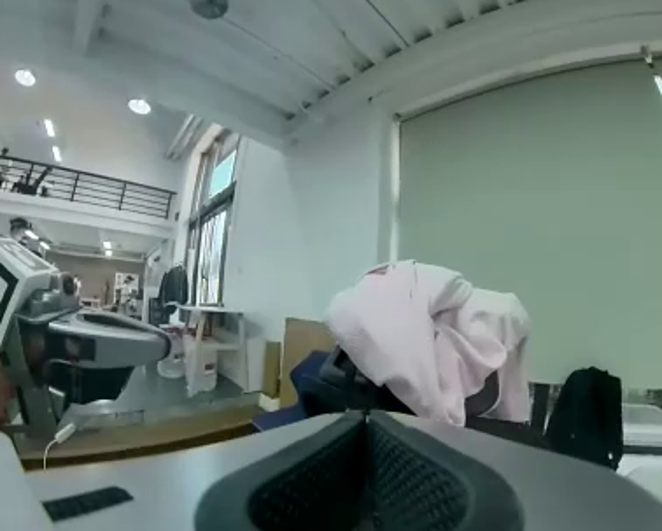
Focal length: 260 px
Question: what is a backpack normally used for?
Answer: it's used for carrying your stuff around on your back.

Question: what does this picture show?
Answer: it's a wrist or gripper camera view over a pale tabletop in a bright, high-ceilinged workspace, with a pale pink garment draped over what looks like a chair.

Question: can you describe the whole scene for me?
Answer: dark gripper fingers with textured pads stick out over a light table, and behind them a pale pink piece of clothing is draped over what looks like a chair. there's a big pale green panel or blind on the right and some grey and white robotic-looking equipment on the left. further back you can see a tall window, an upper level with a black railing and lights on the ceiling.

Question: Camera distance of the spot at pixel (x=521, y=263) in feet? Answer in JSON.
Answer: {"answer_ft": 4.0}

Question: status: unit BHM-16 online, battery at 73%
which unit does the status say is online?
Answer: unit BHM-16

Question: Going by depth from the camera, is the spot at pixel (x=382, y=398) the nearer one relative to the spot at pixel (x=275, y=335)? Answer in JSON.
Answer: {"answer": true}

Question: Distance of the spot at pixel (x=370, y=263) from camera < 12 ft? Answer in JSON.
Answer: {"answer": true}

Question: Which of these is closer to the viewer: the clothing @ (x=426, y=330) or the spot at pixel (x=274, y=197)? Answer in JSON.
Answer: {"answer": "clothing @ (x=426, y=330)"}

